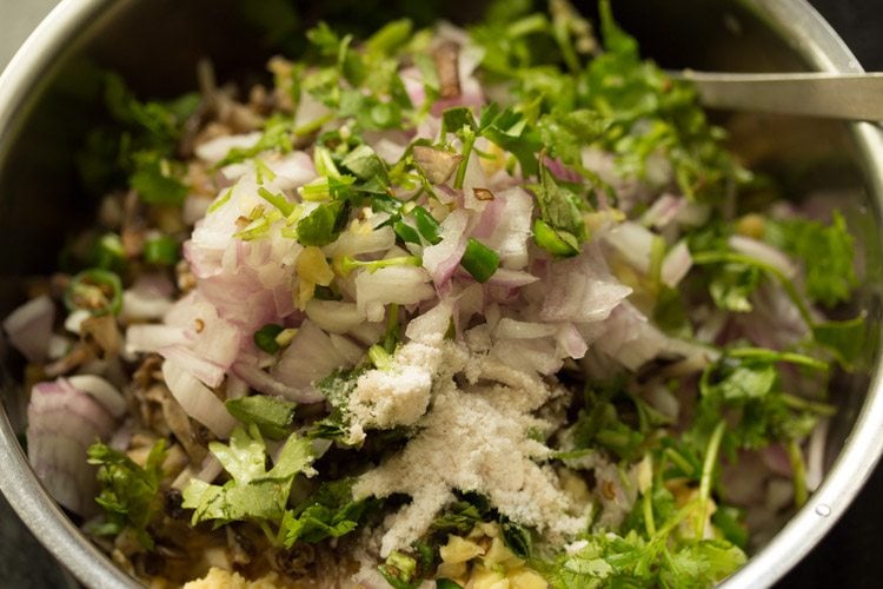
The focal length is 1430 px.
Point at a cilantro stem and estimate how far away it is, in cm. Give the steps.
Position in the image: (763, 266)
Opposite edges: (699, 252), (815, 322)
Size in pixels = √((815 - 699)² + (322 - 252)²) = 135 px
Real size ≈ 2.5 cm
Depth = focal length × real size / size in pixels = 1430 × 2.5 / 135 = 26.5 cm
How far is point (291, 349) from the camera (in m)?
0.242
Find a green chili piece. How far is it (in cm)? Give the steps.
Position in the image: (94, 292)
Opposite edges: (65, 292), (121, 292)
Size in pixels = 121 - 65 = 56 px
Real size ≈ 1.1 cm
Depth = focal length × real size / size in pixels = 1430 × 1.1 / 56 = 28.1 cm
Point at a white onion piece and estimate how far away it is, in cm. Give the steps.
Position in the image: (66, 441)
Opposite edges: (59, 378), (74, 511)
Size in pixels = √((74 - 59)² + (511 - 378)²) = 134 px
Real size ≈ 2.4 cm
Depth = focal length × real size / size in pixels = 1430 × 2.4 / 134 = 25.6 cm
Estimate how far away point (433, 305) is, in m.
0.238
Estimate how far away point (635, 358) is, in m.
0.256
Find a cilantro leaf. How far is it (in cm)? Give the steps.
Position in the image: (249, 481)
Opposite edges: (193, 510), (311, 447)
Size in pixels = √((311 - 193)² + (510 - 447)²) = 134 px
Real size ≈ 2.2 cm
Depth = focal length × real size / size in pixels = 1430 × 2.2 / 134 = 23.5 cm
